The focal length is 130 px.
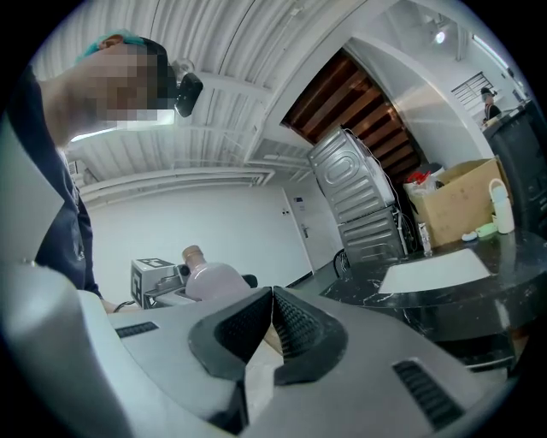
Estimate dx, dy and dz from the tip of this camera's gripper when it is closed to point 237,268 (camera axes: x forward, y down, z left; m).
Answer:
(1.811, 0.721, 0.566)

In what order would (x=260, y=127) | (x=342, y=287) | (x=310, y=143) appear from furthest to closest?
(x=310, y=143), (x=260, y=127), (x=342, y=287)

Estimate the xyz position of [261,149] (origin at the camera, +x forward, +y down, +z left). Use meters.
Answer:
(2.186, -1.276, 0.229)

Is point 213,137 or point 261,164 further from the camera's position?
point 261,164

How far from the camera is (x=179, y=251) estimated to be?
158.4 cm

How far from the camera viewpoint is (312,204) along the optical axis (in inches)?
130.70

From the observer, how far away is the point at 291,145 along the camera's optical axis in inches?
92.08

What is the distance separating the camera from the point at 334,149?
1.06 metres

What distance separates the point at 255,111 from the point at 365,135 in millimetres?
1648

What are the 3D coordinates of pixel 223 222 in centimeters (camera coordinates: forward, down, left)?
(205.9, 6.4, 83.1)

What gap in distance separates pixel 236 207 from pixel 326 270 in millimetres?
2383

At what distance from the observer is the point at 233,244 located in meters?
2.02

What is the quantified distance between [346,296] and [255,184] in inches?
97.86

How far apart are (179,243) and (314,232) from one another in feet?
8.92

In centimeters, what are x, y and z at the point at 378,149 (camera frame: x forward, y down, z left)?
(163.9, -115.9, -173.6)

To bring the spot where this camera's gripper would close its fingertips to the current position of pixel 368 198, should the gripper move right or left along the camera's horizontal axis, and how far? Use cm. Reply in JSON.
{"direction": "right", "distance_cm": 78.3}

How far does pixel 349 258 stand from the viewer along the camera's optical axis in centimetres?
112.1

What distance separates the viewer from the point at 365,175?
897 millimetres

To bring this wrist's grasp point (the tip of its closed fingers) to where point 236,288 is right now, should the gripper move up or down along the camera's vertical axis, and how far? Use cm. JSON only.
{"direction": "down", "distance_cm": 3.8}

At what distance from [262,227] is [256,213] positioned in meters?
0.29

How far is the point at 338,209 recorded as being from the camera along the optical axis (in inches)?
45.13

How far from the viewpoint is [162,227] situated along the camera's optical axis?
5.146 feet

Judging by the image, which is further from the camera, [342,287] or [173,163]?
[173,163]

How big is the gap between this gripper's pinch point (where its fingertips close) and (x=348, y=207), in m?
1.18

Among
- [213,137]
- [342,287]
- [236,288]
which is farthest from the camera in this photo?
[213,137]

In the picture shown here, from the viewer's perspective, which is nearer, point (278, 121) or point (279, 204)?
point (278, 121)

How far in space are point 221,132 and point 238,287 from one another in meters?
2.00
